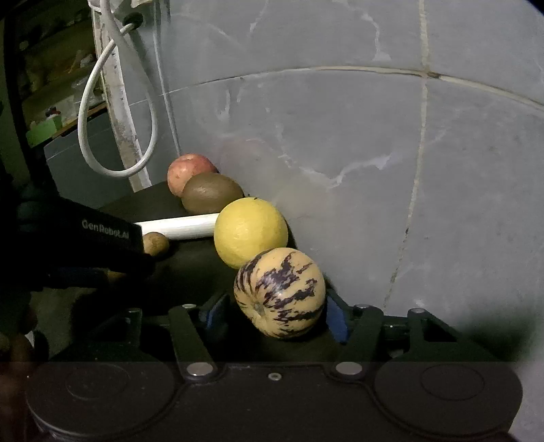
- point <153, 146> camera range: 498 millimetres
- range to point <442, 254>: 86 millimetres
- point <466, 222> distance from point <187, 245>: 227 millimetres
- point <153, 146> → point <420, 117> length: 558 millimetres
